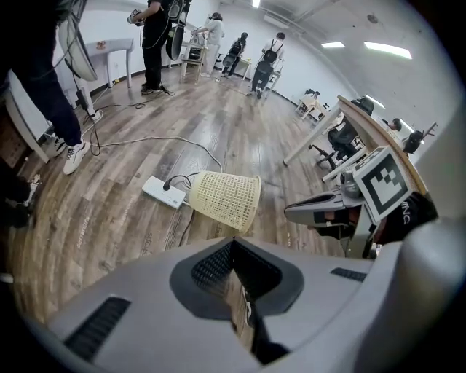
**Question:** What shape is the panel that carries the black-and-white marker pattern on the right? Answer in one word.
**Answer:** Square

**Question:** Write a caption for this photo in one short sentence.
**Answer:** A gripper camera looks across a wood-look floor in a bright room with several people standing in the background.

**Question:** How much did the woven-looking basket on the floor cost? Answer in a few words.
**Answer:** Can't tell from the photo

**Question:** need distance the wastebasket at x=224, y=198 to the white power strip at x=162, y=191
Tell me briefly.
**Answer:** Going straight from the wastebasket at x=224, y=198 to the white power strip at x=162, y=191 covers 33.7 cm.

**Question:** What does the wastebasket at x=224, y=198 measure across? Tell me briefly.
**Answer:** Measured across, the wastebasket at x=224, y=198 comes to 26.1 cm.

